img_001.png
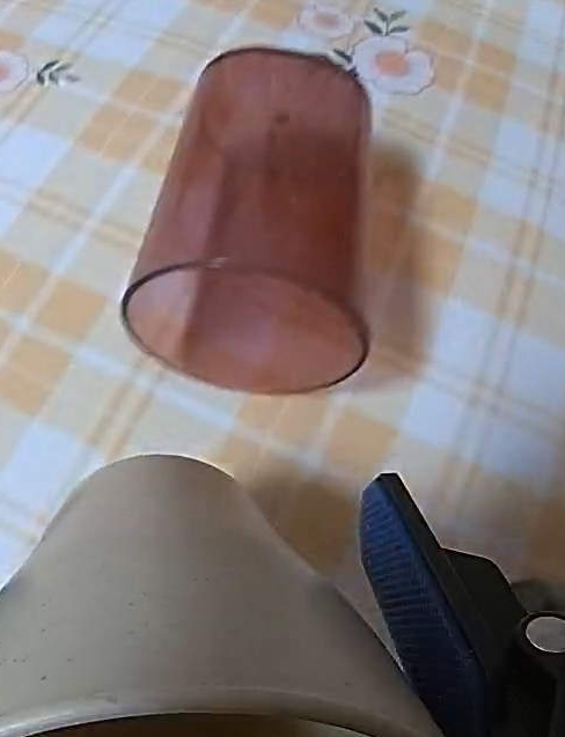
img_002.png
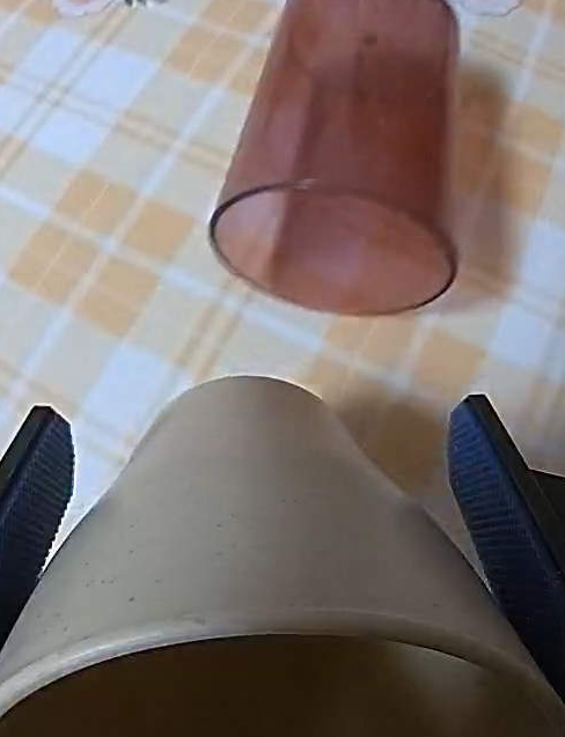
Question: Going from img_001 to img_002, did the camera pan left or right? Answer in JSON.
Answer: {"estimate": "left"}

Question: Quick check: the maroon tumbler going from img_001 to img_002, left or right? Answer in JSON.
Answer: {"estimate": "right"}

